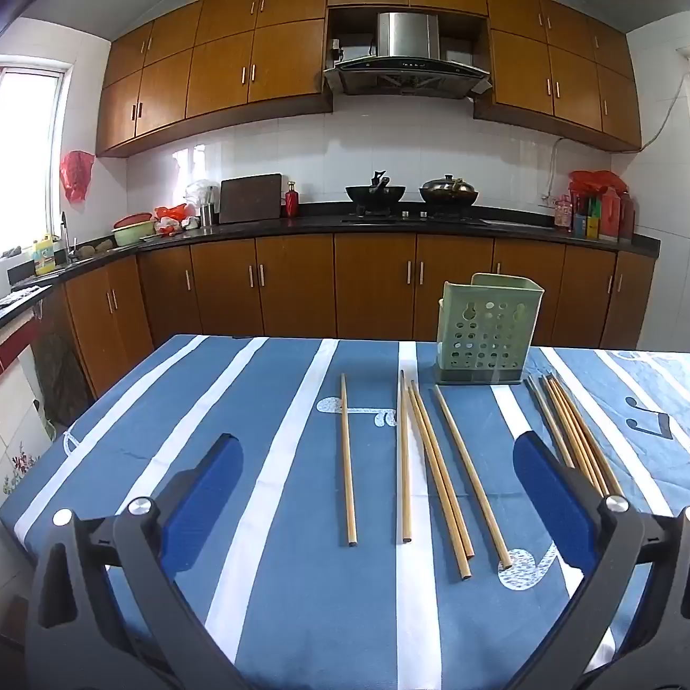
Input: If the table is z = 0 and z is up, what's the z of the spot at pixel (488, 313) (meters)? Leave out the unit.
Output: 0.108
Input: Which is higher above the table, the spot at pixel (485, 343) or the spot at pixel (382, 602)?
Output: spot at pixel (485, 343)
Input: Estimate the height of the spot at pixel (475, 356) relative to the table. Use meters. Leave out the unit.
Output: 0.044
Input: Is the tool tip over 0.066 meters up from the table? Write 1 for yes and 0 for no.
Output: 1
